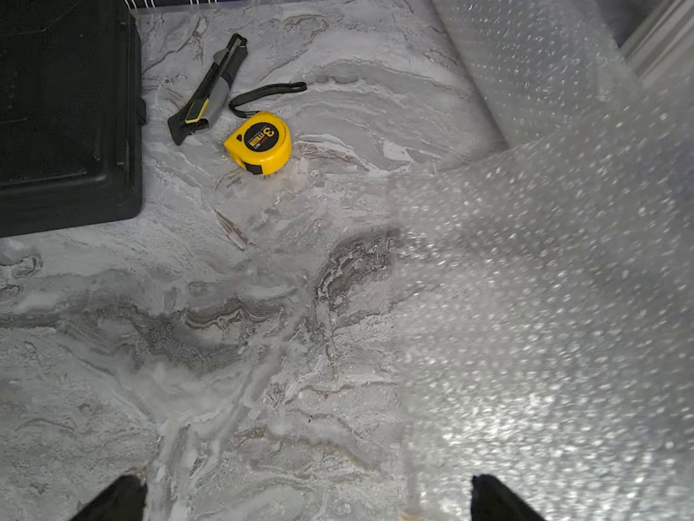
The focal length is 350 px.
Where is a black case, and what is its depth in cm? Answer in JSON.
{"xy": [24, 159], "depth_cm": 30.6}
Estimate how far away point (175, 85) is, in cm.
40.8
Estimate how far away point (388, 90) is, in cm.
40.1
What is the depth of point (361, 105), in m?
0.394
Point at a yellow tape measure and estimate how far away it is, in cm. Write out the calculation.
Location: (259, 146)
Edges: (241, 166), (285, 123)
Apparent size = √((285 - 241)² + (166 - 123)²) = 62 px
Physical size ≈ 6.0 cm
Depth = focal length × physical size / apparent size = 350 × 6.0 / 62 = 33.9 cm
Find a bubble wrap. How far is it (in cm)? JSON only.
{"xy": [685, 470], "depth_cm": 27.9}
